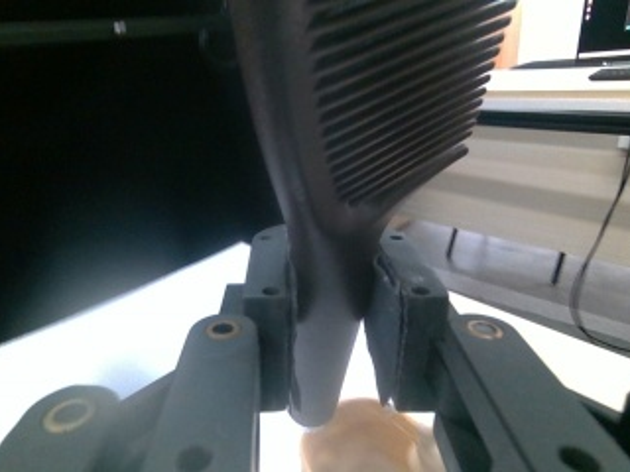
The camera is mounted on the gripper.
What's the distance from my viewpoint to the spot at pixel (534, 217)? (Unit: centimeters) Somewhere near 139.4 cm.
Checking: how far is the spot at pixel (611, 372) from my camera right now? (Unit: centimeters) Looks like 37.2 cm.
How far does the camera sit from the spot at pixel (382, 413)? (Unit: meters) I'd estimate 0.232 m.
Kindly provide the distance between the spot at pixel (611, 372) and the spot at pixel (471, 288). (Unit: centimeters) They're about 138.1 cm apart.
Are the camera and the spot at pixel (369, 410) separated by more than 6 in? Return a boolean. True
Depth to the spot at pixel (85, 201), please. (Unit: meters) Depth: 1.089 m.
